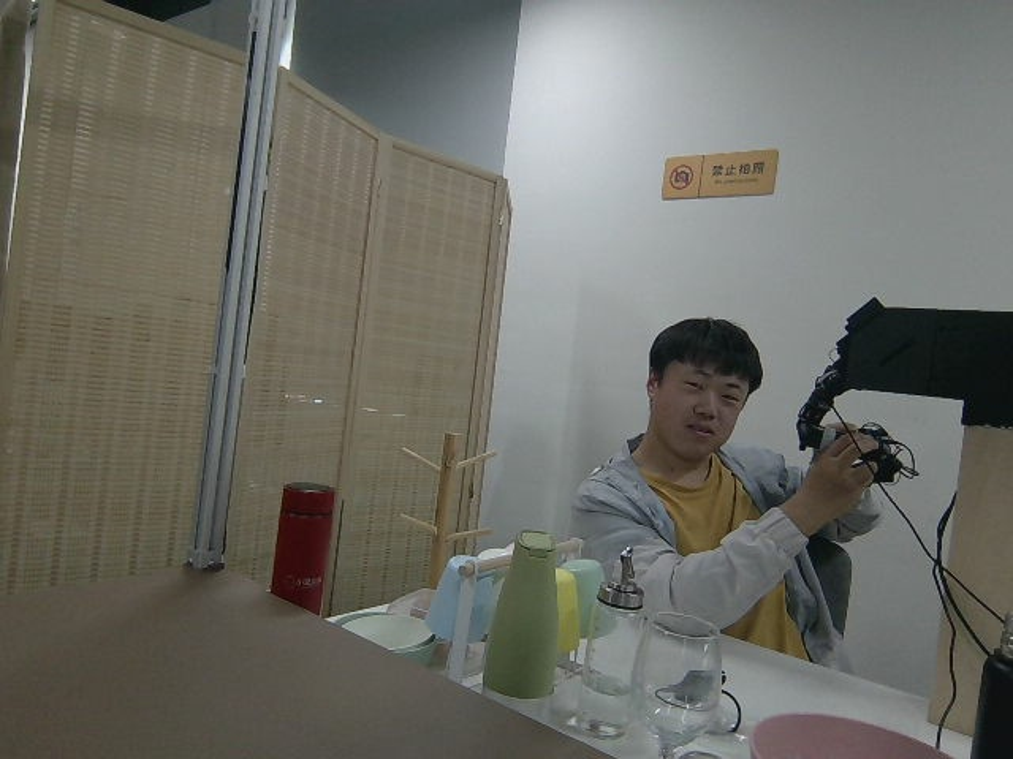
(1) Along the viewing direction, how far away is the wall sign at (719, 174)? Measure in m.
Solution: Its depth is about 2.526 metres.
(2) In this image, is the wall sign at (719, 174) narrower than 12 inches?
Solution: yes
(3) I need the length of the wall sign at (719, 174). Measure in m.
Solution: 0.385 metres end to end.
